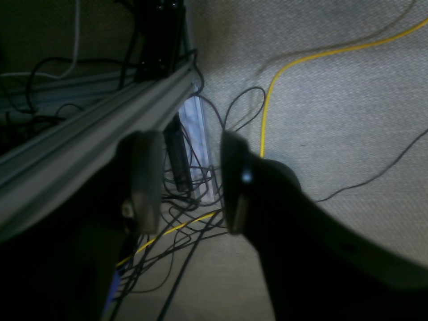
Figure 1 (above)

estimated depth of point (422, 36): 0.551 meters
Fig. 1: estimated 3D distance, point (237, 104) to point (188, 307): 0.970 meters
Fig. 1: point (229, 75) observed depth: 0.617 meters
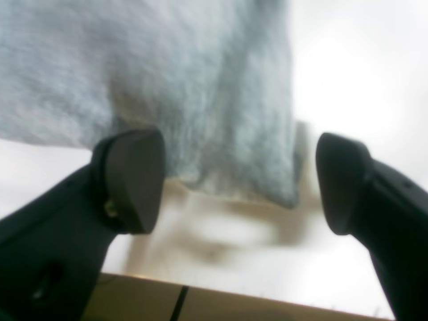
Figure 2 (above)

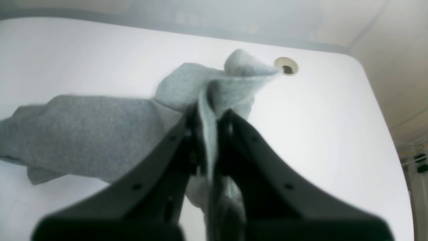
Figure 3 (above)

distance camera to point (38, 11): 0.517 meters
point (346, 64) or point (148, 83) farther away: point (346, 64)
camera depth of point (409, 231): 0.333 meters
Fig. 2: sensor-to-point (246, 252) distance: 0.157 meters
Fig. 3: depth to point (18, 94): 0.388 meters
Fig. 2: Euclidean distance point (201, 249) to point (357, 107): 0.127 meters
